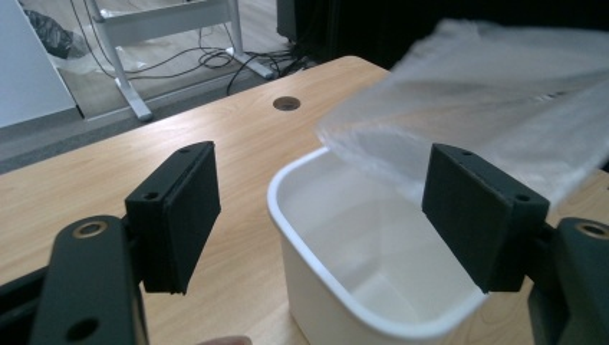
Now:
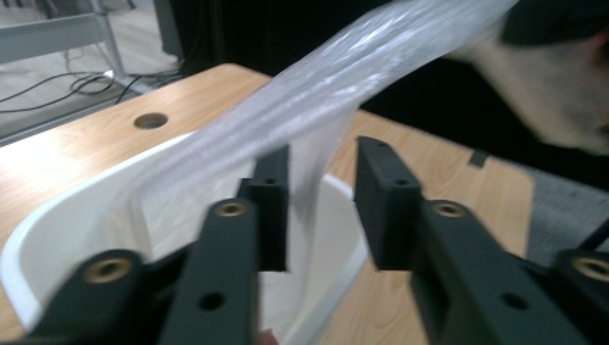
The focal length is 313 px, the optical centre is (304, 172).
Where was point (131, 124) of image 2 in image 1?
[271, 104]
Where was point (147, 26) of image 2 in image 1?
[264, 7]
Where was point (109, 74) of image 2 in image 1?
[230, 50]
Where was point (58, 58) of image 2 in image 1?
[193, 34]
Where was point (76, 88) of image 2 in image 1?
[203, 61]
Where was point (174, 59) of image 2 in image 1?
[285, 40]
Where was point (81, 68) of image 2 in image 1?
[208, 44]
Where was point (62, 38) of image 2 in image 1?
[200, 17]
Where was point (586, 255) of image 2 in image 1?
on the gripper
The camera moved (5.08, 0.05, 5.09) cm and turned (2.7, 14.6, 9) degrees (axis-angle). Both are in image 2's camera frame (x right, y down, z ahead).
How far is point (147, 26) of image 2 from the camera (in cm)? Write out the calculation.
Match in image 1: (264, 7)
Lens distortion: small
Corrected for the turn = (264, 7) rotated by (-2.7, -14.6, -9) degrees = (154, 28)
Shift in x = 154 - 147 = 7 px, too small to triangulate
Depth by eye ≈ 265.3 cm
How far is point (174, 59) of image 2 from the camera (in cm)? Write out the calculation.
Match in image 1: (285, 40)
Lens distortion: small
Corrected for the turn = (285, 40) rotated by (-2.7, -14.6, -9) degrees = (183, 61)
Shift in x = 183 - 174 = 9 px, too small to triangulate
Depth by eye ≈ 213.4 cm
